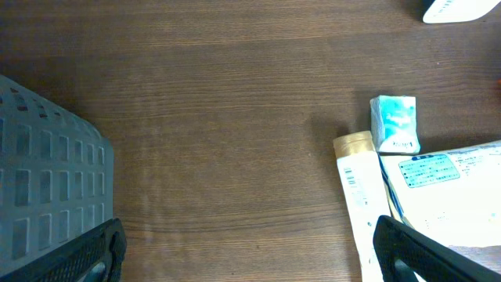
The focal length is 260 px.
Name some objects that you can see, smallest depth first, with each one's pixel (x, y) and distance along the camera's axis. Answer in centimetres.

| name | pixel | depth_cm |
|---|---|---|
| gray plastic basket | [56, 168] | 22.6 |
| white tube | [362, 184] | 30.1 |
| small blue packet | [393, 117] | 32.3 |

